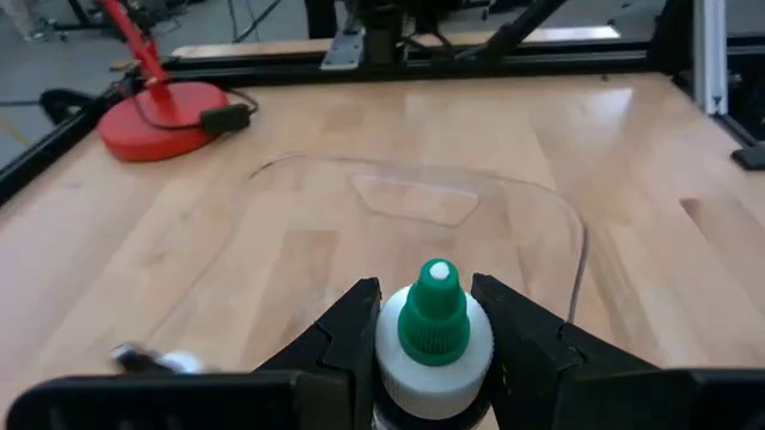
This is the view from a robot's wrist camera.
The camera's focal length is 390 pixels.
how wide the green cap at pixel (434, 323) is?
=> I'd put it at 1.3cm.
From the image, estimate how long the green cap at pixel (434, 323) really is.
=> 2.2cm end to end.
